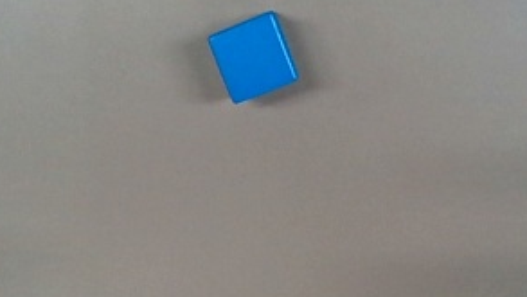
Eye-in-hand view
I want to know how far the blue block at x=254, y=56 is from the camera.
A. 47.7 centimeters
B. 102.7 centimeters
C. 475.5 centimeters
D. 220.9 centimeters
A.

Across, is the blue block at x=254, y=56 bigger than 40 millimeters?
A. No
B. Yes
B.

